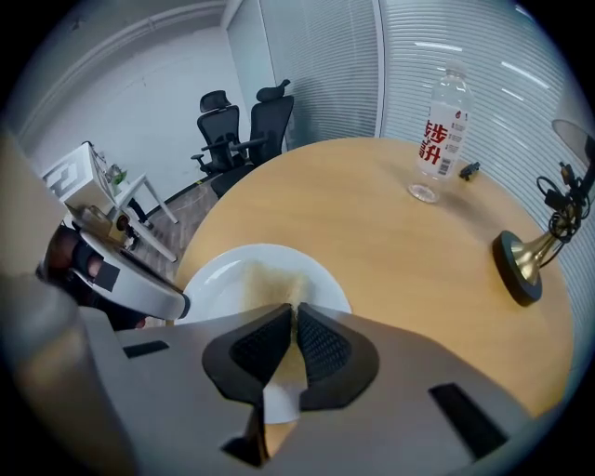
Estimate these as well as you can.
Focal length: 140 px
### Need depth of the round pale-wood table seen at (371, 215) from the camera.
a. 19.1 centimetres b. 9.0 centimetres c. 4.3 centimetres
a

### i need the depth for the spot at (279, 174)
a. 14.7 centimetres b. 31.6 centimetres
b

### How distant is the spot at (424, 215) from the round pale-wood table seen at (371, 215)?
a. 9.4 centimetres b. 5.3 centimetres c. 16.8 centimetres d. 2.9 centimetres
a

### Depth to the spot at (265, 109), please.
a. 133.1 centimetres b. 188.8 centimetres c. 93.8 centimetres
c

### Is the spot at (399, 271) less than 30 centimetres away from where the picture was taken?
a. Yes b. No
a

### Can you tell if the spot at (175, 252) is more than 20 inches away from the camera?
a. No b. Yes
b

